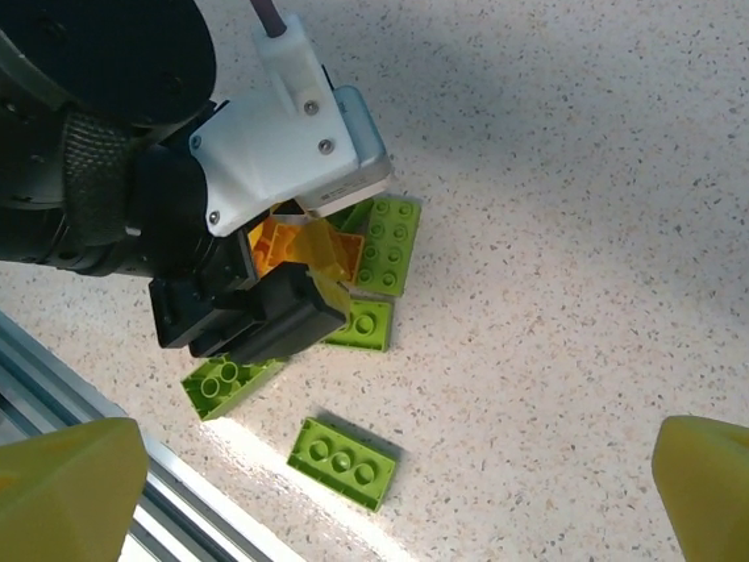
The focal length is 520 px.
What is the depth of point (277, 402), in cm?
34.4
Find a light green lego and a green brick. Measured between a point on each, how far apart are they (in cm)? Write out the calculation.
Light green lego: at (366, 331), depth ≈ 33.2 cm
Green brick: at (352, 469), depth ≈ 31.3 cm
Difference across the image ≈ 8.2 cm
Depth difference = 33.2 - 31.3 = 1.9 cm
Straight-line distance = √(difference across the image² + depth difference²) = √(8.2² + 1.9²) = 8.4 cm
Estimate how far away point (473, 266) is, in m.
0.33
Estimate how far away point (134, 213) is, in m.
0.18
